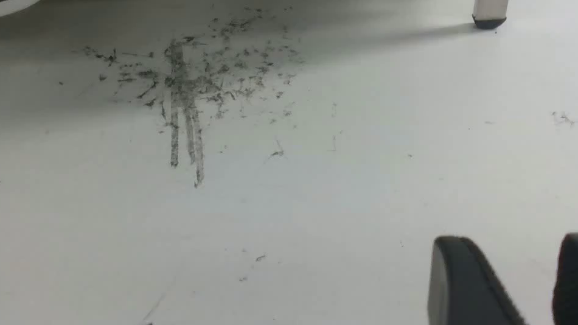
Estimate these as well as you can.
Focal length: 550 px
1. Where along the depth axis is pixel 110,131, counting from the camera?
~35.0 cm
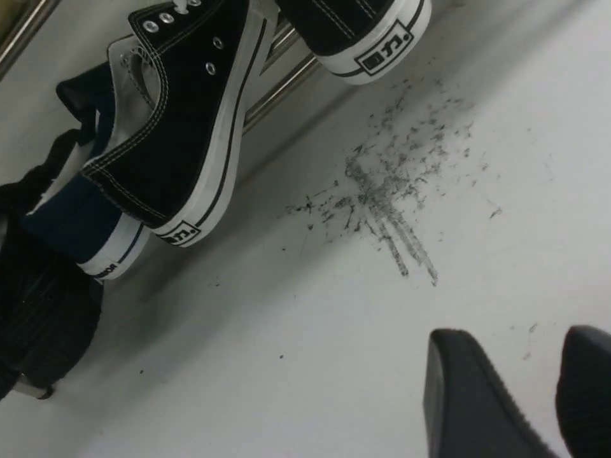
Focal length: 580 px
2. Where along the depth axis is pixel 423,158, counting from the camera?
~38.1 cm
